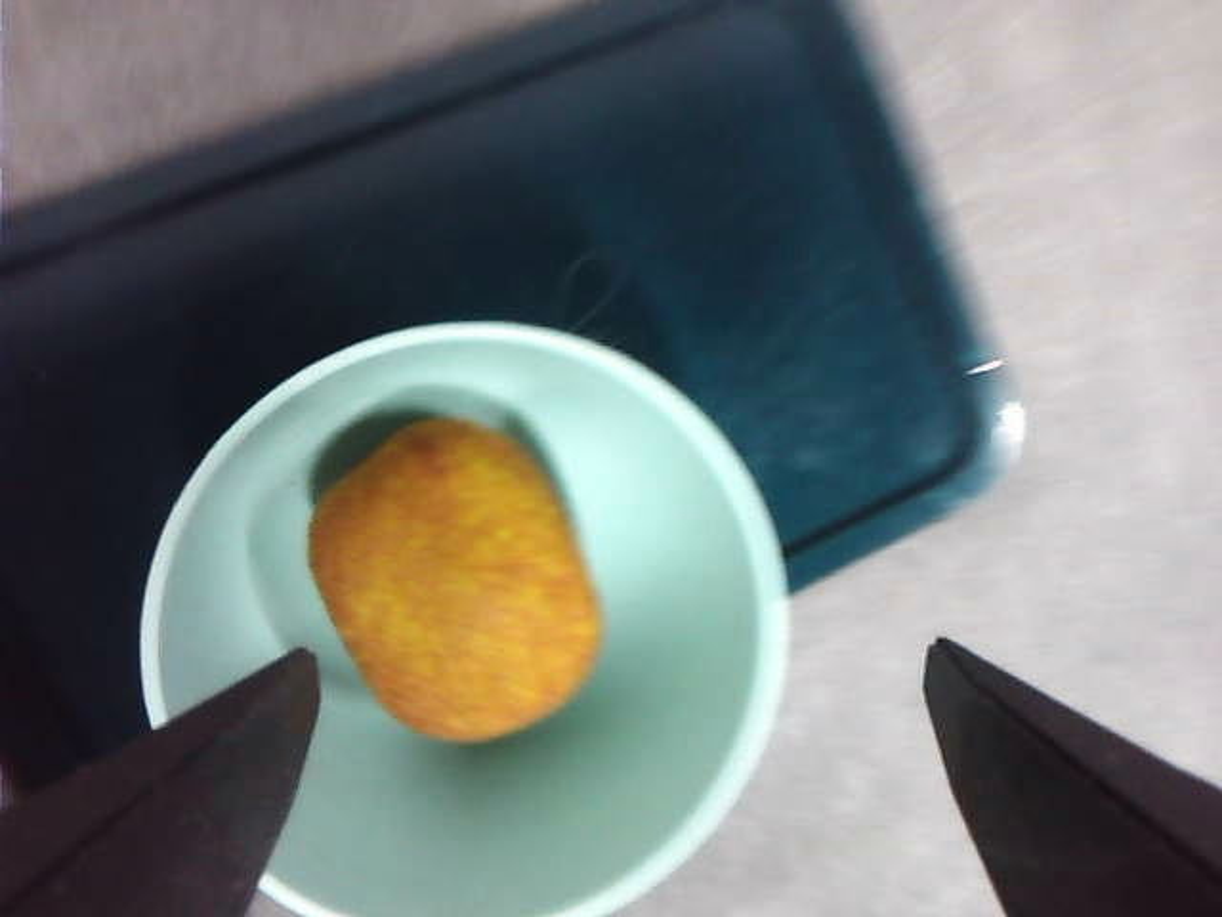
Would a ruler show the orange-brown fruit as wider than 10 centimeters? (Y/N)
Answer:
N
Work out how far the bowl seen at (562, 816) is from the orange-brown fruit seen at (447, 568). Report lengths in cm.
Answer:
6.3 centimeters
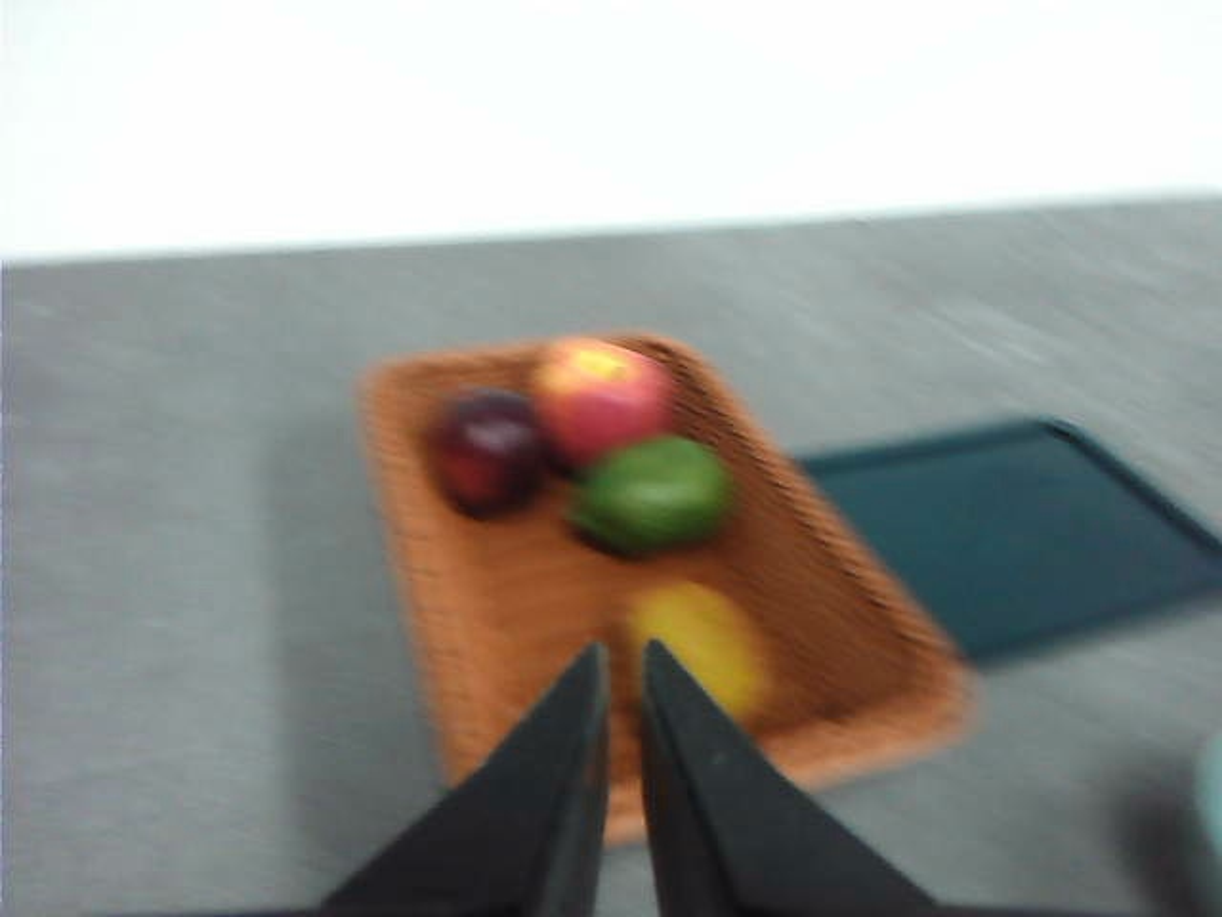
Would a ruler show the green fruit as wider than 8 centimeters? (Y/N)
Answer:
N
Work out how far the green fruit seen at (655, 495) is from the red apple seen at (604, 396). Report lengths in cm.
Answer:
6.3 centimeters
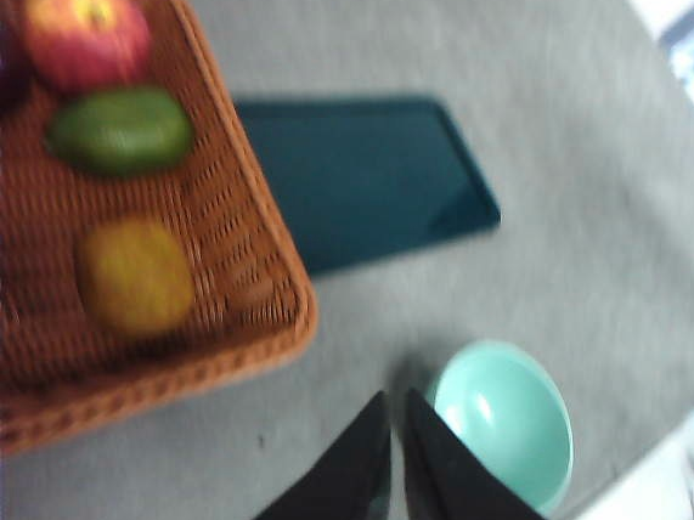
Work out how far the brown wicker basket seen at (71, 377) is from the green fruit seen at (125, 133). Report lengths in cm.
Answer:
14.4 centimeters
